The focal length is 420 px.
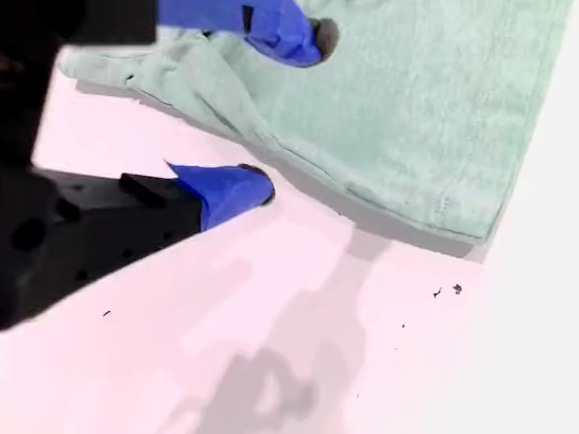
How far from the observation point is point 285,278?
185 millimetres

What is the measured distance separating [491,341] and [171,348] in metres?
0.14

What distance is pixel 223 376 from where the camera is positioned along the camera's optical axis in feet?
0.62

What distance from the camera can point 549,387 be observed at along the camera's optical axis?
0.13 m

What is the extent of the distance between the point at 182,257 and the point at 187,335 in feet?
0.13

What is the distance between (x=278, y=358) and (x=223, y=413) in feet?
0.12

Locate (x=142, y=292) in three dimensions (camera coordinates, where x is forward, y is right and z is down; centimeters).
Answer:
(22.6, -7.4, 4.2)

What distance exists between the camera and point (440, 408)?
0.14 m

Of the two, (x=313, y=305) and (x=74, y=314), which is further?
(x=74, y=314)

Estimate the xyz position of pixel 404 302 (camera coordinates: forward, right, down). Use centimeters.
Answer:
(15.5, 4.2, 3.4)

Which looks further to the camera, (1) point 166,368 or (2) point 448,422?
(1) point 166,368

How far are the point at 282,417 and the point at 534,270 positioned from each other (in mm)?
110

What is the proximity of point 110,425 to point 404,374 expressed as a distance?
0.15 m

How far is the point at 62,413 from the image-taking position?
234mm

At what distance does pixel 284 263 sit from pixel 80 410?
13.7 cm

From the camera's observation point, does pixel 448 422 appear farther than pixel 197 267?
No

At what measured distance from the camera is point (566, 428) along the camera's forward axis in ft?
0.40

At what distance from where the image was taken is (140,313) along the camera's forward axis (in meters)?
0.22

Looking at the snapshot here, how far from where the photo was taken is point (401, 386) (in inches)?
5.85

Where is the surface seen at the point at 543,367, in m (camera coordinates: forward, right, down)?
(0.128, 0.076, 0.050)

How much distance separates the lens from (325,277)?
17.5cm
